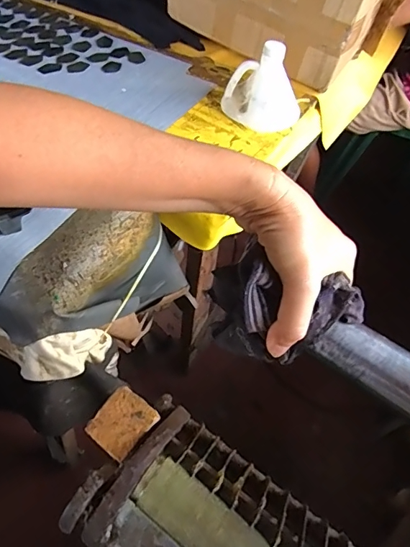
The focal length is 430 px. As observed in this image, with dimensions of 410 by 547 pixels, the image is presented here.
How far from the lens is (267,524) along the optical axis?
0.978 feet

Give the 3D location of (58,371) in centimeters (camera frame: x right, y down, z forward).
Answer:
(-22.1, 14.6, 65.7)

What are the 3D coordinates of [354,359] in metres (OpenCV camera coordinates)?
(0.099, 0.056, 0.294)

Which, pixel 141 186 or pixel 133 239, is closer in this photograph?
pixel 141 186

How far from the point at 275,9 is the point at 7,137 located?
2.781ft

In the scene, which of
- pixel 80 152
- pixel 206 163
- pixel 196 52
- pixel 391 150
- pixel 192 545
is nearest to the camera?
pixel 80 152

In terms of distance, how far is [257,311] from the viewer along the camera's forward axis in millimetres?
289

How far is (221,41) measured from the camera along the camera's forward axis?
39.12 inches

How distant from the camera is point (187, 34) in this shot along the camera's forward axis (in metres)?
1.018

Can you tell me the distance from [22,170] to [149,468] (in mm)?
205

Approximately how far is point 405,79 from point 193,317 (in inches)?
40.15

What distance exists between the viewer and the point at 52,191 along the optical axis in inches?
9.36

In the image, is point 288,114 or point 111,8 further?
point 111,8

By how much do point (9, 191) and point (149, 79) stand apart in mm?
777

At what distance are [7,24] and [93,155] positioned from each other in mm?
1032

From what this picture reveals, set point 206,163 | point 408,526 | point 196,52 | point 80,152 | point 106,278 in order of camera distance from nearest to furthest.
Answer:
1. point 80,152
2. point 206,163
3. point 106,278
4. point 408,526
5. point 196,52

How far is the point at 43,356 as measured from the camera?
2.044ft

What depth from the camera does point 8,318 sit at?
0.609 m

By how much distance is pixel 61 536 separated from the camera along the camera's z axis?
111.7cm

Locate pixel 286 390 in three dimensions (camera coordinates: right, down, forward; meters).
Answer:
(0.277, 0.393, 1.518)

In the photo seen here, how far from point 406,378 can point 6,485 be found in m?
1.160

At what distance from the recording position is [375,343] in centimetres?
29.7

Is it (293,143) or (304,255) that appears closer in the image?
(304,255)
